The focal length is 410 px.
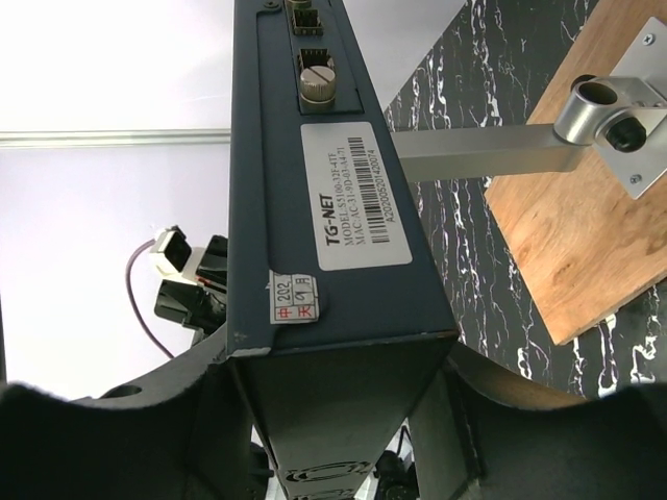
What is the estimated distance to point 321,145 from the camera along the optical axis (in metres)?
0.101

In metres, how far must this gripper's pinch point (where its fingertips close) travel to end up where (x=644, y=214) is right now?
0.313

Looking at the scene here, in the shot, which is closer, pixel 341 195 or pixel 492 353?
pixel 341 195

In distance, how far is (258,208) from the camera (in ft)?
0.289

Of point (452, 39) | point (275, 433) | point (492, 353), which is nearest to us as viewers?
point (275, 433)

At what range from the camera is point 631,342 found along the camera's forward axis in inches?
14.21

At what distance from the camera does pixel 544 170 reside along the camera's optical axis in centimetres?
32.4

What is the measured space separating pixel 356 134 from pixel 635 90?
12.17 inches

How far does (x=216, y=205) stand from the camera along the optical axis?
1.034m

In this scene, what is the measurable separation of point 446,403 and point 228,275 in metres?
0.052

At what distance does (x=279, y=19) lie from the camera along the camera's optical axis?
138 millimetres

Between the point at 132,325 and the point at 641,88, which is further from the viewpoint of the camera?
the point at 132,325

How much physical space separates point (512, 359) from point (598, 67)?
35.7 centimetres

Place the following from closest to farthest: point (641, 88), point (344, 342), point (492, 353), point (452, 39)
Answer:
point (344, 342)
point (641, 88)
point (492, 353)
point (452, 39)

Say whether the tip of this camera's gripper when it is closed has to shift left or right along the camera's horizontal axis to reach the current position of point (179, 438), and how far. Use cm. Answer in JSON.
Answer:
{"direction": "left", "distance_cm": 2.2}

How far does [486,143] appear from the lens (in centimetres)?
30.9

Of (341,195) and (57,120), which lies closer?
(341,195)

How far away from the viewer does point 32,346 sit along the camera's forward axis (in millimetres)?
947

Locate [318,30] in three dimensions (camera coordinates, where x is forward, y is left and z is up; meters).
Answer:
(0.135, 0.006, 0.074)

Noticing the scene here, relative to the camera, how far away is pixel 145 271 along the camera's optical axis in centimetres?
99.0

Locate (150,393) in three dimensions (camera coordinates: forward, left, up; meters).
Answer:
(0.068, 0.031, -0.023)

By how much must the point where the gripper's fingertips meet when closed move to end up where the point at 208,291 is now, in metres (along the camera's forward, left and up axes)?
(0.390, 0.168, -0.029)

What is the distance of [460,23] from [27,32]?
0.653 metres

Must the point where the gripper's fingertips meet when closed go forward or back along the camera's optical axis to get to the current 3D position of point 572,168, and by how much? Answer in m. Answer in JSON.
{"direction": "forward", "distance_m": 0.179}

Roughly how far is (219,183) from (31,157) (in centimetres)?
43.9

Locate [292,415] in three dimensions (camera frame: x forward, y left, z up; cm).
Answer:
(9.8, 1.1, -3.8)

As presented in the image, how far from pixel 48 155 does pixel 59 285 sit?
0.314m
